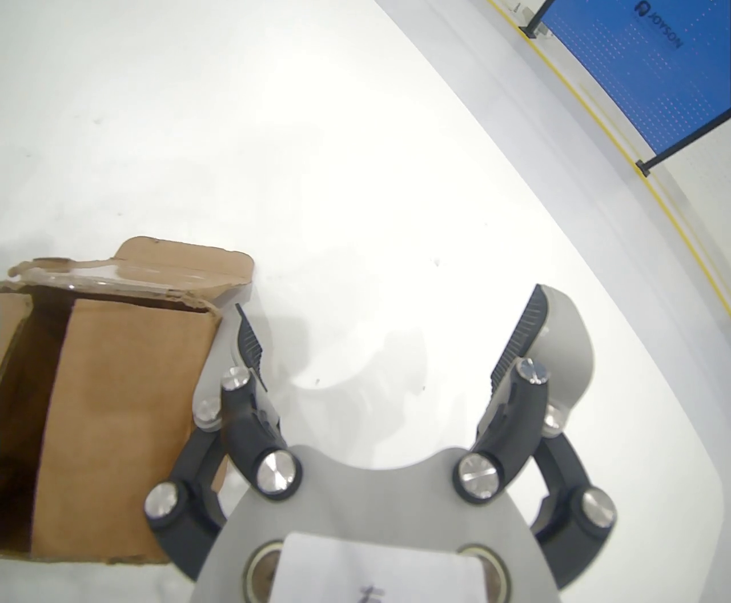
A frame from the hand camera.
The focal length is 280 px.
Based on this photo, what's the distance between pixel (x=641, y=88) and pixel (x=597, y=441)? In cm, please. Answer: 290 centimetres
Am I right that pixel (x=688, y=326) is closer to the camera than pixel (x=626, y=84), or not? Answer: Yes
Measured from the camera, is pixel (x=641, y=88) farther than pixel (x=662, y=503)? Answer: Yes
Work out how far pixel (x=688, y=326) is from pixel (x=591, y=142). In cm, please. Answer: 142 centimetres
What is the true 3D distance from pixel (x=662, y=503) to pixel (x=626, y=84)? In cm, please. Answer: 292 centimetres
